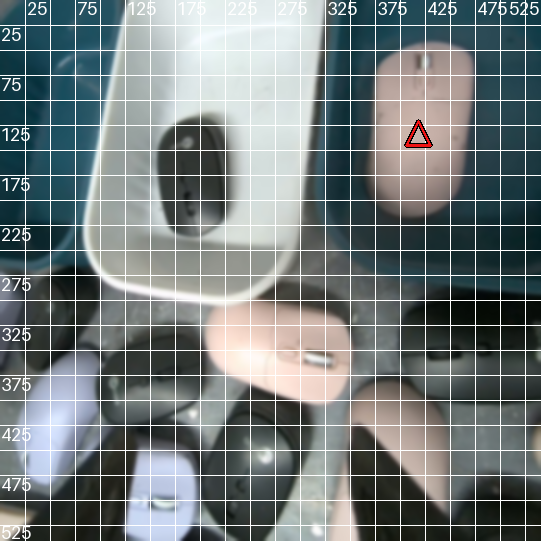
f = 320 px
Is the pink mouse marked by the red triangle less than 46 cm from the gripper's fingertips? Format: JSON {"estimate": true}
